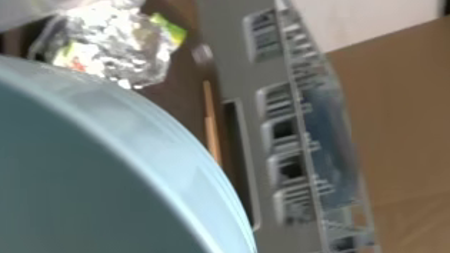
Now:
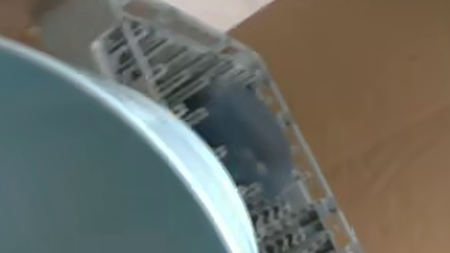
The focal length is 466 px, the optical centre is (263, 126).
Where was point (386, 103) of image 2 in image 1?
[439, 164]
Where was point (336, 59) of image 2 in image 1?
[402, 110]
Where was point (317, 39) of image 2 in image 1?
[390, 88]
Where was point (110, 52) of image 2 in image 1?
[255, 29]
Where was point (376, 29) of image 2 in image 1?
[448, 94]
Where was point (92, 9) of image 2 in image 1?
out of view
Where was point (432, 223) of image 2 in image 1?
out of view
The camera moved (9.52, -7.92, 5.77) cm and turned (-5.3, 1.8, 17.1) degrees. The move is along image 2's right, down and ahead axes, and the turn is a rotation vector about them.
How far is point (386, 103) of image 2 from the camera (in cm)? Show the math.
In image 1: (439, 164)
Lens distortion: small
Without the rotation = (439, 164) rotated by (5.3, -1.8, -17.1) degrees = (420, 71)
Disparity in x = 420 − 386 = 34 px
Pixels from centre = 420 − 263 = 157 px
Depth = (focal length × move right − pixels from centre × move ahead) / disparity = (466 × 9.52 − 157 × 5.77) / 34 = (4436.32 − 905.89) / 34 = 3530.43 / 34 = 103.8 cm
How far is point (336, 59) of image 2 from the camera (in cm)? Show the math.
In image 1: (402, 110)
Lens distortion: small
Without the rotation = (402, 110) rotated by (5.3, -1.8, -17.1) degrees = (371, 29)
Disparity in x = 371 − 336 = 35 px
Pixels from centre = 371 − 263 = 108 px
Depth = (focal length × move right − pixels from centre × move ahead) / disparity = (466 × 9.52 − 108 × 5.77) / 35 = (4436.32 − 623.16) / 35 = 3813.16 / 35 = 108.9 cm
